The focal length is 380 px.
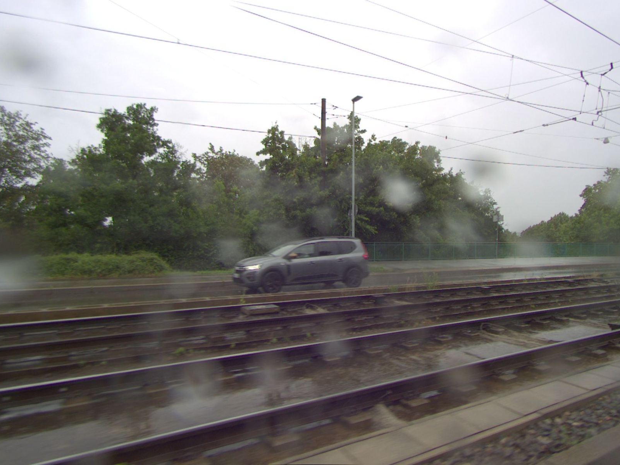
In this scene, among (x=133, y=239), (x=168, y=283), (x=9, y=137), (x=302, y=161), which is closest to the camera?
(x=168, y=283)

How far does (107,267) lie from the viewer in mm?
13954

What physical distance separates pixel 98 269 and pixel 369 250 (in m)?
9.66

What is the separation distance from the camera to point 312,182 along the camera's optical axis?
24562mm

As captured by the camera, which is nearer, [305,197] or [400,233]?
[305,197]

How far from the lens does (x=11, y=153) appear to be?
3205cm

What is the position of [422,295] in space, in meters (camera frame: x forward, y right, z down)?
(9.90, 2.95, 1.56)

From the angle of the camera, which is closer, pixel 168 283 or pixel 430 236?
pixel 168 283

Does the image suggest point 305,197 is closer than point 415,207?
Yes

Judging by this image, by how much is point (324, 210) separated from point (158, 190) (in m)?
10.4

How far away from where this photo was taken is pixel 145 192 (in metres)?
25.5

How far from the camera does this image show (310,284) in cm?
1175

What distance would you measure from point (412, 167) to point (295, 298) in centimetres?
2137

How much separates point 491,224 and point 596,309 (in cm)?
5567

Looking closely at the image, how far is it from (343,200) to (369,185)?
12.9ft

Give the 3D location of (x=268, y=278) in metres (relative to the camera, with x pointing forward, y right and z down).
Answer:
(11.64, -1.27, 1.36)

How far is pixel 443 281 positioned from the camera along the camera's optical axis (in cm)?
1175

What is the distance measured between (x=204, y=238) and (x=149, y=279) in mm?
7729

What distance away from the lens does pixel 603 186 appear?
5795 centimetres

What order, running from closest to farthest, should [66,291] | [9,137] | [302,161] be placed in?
1. [66,291]
2. [302,161]
3. [9,137]

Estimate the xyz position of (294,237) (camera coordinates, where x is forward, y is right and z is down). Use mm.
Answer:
(24608, -999, 298)

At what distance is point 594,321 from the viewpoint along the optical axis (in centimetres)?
693

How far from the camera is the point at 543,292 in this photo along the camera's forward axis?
400 inches
